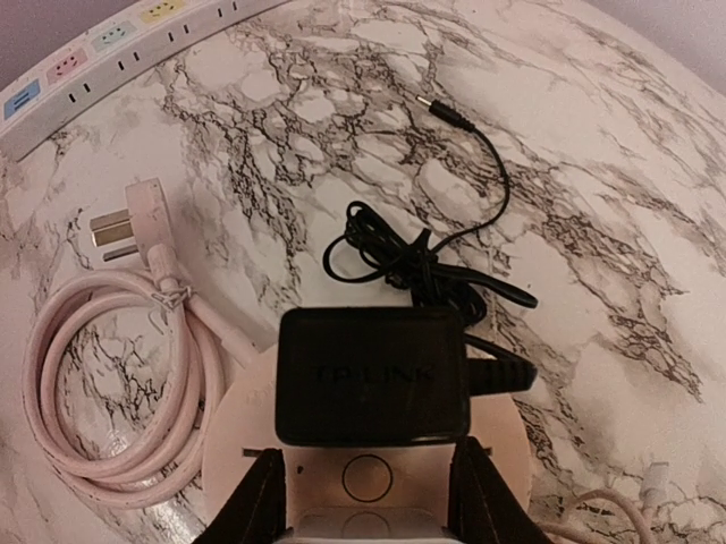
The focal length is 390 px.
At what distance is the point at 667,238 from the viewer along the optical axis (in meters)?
0.15

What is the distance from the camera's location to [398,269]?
0.454ft

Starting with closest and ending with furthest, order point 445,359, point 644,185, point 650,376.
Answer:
point 445,359 < point 650,376 < point 644,185

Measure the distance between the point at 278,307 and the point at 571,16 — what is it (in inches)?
11.84

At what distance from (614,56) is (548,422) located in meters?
0.25

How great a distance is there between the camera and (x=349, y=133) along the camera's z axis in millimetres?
171

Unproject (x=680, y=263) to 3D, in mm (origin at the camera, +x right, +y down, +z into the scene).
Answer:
(156, -3, 143)

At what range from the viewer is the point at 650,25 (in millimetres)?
239

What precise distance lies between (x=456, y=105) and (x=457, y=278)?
96 mm

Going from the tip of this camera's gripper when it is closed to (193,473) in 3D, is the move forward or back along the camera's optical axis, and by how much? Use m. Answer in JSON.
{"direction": "forward", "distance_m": 0.020}

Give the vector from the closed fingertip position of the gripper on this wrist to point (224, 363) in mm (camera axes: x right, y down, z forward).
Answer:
(-47, -19, 37)

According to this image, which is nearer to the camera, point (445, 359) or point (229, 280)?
point (445, 359)

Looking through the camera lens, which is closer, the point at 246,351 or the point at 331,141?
the point at 246,351

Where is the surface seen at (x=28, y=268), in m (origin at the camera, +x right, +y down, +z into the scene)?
(-0.159, -0.001, 0.146)

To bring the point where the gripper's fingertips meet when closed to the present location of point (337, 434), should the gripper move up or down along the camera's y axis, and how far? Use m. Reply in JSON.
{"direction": "up", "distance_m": 0.020}

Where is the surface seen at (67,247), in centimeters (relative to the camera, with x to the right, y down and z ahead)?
(-13.4, -1.0, 15.0)

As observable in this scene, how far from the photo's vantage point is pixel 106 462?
0.11m

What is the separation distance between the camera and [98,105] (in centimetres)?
19.0

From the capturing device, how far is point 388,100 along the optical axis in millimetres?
180

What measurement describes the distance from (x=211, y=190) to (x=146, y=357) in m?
0.07

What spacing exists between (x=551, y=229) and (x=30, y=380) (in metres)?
0.23

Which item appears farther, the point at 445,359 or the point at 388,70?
the point at 388,70

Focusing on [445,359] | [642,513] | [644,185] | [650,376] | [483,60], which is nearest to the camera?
[445,359]

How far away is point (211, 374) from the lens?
12.6 cm

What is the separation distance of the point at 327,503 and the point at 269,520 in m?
0.02

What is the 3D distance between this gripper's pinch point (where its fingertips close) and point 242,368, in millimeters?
56

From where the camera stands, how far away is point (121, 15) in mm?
197
